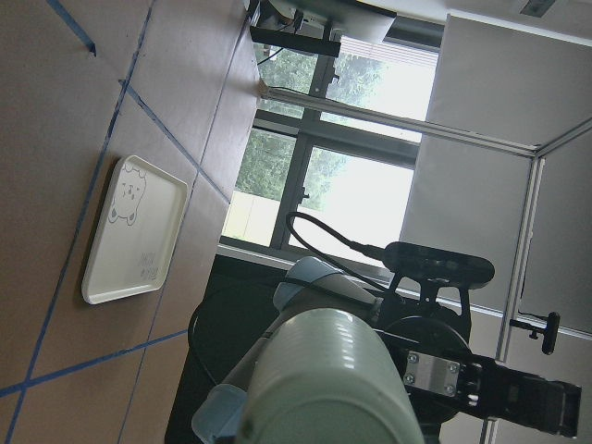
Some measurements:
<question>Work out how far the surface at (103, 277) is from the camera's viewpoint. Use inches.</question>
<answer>25.1</answer>
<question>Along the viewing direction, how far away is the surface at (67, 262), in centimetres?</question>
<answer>54.1</answer>
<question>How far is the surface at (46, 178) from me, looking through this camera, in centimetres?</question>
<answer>46.4</answer>
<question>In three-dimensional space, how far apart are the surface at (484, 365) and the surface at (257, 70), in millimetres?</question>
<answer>1207</answer>
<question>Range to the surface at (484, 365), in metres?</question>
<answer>0.255</answer>
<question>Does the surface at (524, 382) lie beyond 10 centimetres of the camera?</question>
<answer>Yes.</answer>
